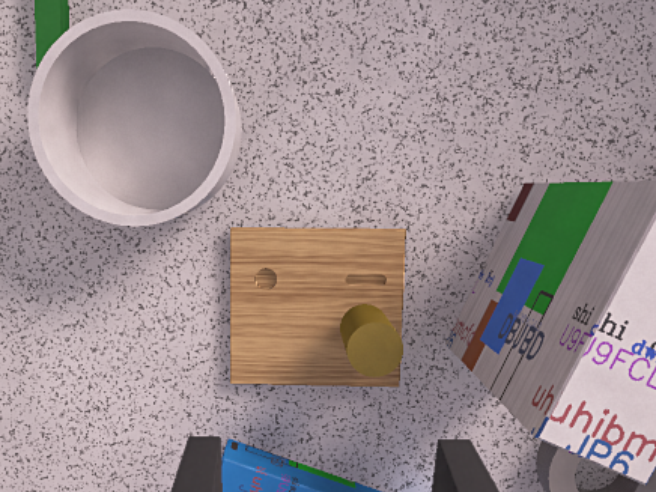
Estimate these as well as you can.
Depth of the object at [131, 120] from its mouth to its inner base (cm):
4.9
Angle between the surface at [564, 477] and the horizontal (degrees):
0
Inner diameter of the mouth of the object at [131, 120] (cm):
8.0
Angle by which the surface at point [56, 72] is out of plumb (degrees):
2
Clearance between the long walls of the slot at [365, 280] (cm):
0.6
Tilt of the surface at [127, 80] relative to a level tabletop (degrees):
0
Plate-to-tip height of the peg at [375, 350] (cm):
4.9
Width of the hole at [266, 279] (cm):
1.1
